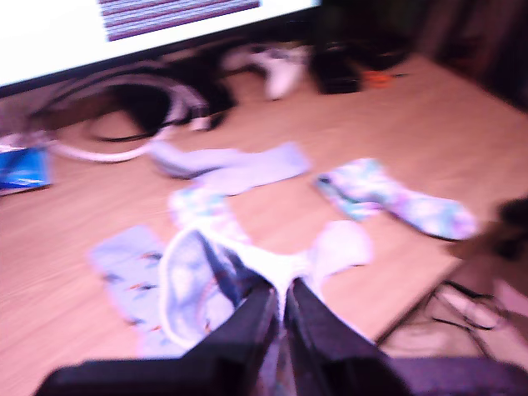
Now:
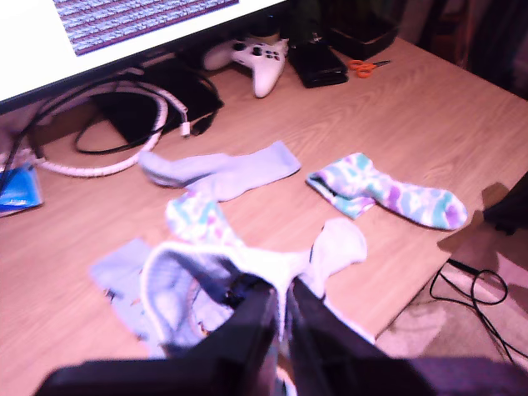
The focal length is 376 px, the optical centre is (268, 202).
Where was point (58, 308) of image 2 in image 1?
[55, 287]
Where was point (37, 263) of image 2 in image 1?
[38, 242]
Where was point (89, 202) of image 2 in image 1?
[96, 186]
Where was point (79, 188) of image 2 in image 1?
[87, 173]
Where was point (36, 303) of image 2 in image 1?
[33, 280]
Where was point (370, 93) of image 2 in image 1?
[383, 104]
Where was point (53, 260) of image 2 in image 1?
[55, 240]
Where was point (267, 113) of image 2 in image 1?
[279, 115]
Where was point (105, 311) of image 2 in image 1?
[100, 294]
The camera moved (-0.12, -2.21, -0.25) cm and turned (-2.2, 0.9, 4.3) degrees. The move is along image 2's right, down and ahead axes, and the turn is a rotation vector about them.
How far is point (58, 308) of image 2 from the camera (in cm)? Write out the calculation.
In image 1: (55, 287)
Lens distortion: small
Corrected for the turn = (55, 287) rotated by (2.2, -0.9, -4.3) degrees = (56, 289)
Disparity in y = 289 − 308 = -19 px
Pixels from centre = 289 − 202 = 87 px
Depth = (focal length × move down − pixels from centre × move ahead) ÷ disparity = (376 × (-2.21) − 87 × (-0.25)) ÷ (-19) = (-830.96 − (-21.75)) ÷ (-19) = -809.21 ÷ (-19) = 42.6 cm
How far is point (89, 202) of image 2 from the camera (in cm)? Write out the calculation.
In image 1: (96, 186)
Lens distortion: small
Corrected for the turn = (96, 186) rotated by (2.2, -0.9, -4.3) degrees = (87, 185)
Disparity in y = 185 − 202 = -17 px
Pixels from centre = 185 − 202 = -17 px
Depth = (focal length × move down − pixels from centre × move ahead) ÷ disparity = (376 × (-2.21) − (-17) × (-0.25)) ÷ (-17) = (-830.96 − 4.25) ÷ (-17) = -835.21 ÷ (-17) = 49.1 cm
